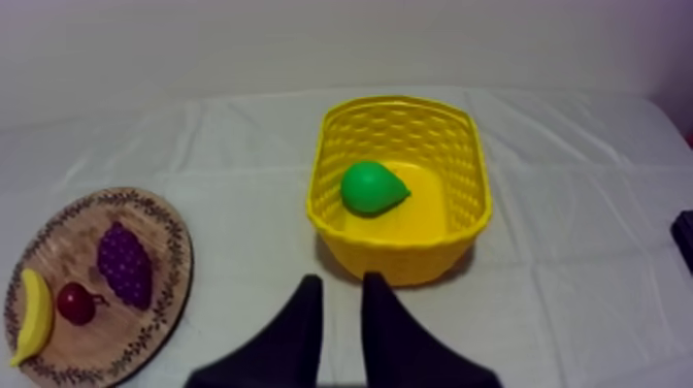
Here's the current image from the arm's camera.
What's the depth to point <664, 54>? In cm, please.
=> 60.4 cm.
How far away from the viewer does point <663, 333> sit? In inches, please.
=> 14.5 in.
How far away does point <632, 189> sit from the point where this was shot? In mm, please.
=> 521 mm.
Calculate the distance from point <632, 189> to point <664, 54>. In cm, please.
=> 35.1 cm.
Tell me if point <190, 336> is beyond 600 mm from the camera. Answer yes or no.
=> No.
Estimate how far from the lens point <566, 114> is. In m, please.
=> 0.630 m.
